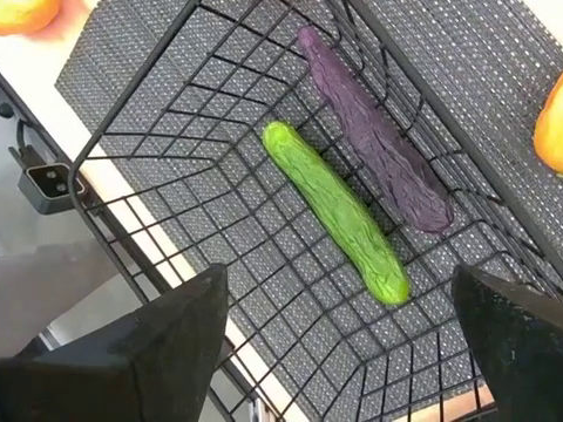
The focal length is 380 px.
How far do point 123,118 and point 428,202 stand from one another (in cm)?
30.9

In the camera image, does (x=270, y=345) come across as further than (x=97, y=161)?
No

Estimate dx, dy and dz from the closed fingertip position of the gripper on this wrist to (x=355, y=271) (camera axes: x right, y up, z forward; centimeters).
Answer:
(4.6, -3.3, 21.4)

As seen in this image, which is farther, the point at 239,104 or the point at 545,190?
the point at 239,104

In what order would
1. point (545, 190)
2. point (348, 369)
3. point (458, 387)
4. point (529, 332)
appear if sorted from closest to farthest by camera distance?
point (529, 332) → point (545, 190) → point (458, 387) → point (348, 369)

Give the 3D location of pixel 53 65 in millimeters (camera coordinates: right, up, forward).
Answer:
(-245, 158, 427)

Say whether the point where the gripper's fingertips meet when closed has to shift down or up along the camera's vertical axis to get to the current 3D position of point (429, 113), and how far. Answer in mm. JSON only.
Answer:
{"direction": "up", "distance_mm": 90}

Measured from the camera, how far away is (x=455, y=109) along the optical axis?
0.26 meters

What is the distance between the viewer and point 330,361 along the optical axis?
13.88 inches

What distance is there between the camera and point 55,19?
1.348 feet

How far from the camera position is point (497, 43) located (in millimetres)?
242

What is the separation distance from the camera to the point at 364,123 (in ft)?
0.84

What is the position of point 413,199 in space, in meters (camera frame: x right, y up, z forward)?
(0.092, 0.008, 0.258)

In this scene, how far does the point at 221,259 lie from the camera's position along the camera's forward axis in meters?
0.38

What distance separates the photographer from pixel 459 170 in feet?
0.88

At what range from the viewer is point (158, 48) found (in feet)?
0.71

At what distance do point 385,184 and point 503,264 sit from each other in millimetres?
108

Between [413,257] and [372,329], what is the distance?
0.256ft

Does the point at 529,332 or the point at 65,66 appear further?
the point at 65,66

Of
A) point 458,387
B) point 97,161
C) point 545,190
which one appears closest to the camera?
point 545,190

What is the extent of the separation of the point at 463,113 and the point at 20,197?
2.08 metres

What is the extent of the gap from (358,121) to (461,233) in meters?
0.12

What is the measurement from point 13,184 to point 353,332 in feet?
6.59

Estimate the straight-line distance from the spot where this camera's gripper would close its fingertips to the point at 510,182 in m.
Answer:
0.21

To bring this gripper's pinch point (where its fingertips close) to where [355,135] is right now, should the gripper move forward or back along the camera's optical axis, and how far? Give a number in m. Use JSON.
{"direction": "forward", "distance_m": 0.151}

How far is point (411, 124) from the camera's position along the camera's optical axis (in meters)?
0.28

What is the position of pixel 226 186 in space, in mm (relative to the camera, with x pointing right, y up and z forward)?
(-50, 22, 360)
